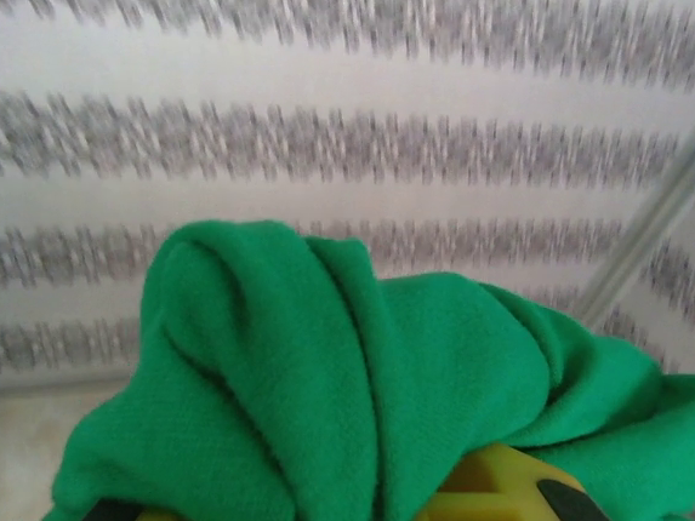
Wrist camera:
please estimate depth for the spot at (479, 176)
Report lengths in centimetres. 55.8 cm
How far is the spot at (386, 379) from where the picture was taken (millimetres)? 63 mm
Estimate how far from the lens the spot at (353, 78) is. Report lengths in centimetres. 43.9 cm
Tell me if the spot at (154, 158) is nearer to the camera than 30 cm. No
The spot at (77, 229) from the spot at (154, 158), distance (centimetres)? 11.0 cm
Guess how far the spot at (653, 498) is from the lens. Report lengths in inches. 3.2 in
